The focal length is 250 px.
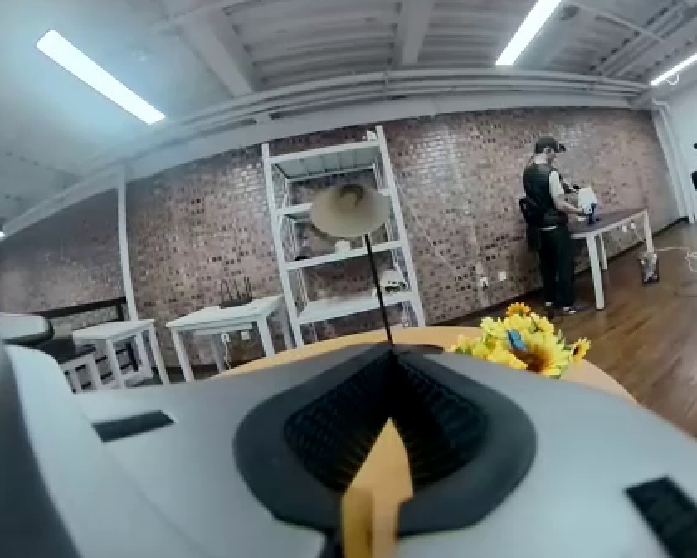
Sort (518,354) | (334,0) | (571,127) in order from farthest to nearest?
1. (571,127)
2. (334,0)
3. (518,354)

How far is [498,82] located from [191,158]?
3.630 metres

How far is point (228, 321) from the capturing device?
1.836 metres

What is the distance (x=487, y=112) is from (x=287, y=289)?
9.509 feet

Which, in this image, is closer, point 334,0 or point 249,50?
point 334,0

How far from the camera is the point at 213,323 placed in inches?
72.18

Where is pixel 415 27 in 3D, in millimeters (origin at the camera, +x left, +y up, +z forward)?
(-476, 2010, 1333)

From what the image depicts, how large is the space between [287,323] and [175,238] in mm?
1666

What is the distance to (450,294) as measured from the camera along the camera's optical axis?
247.3 cm

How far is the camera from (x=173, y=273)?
2.695m

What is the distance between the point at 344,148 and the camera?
180.4 centimetres

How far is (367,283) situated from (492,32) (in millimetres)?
2935

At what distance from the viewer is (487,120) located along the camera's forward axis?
7.330 ft

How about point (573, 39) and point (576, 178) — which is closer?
point (573, 39)

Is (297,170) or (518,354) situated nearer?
(518,354)

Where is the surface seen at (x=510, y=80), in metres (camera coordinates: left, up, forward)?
(-1.769, 2.147, 1.839)

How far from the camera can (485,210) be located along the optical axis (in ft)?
7.707

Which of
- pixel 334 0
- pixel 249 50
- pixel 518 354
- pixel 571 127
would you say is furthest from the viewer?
pixel 571 127

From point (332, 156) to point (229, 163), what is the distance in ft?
4.473

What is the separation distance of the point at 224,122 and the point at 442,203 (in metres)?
2.450

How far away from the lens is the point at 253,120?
7.894 ft

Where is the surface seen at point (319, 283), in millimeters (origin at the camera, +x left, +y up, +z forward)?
(290, -44, 2560)

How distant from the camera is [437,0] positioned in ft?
3.795
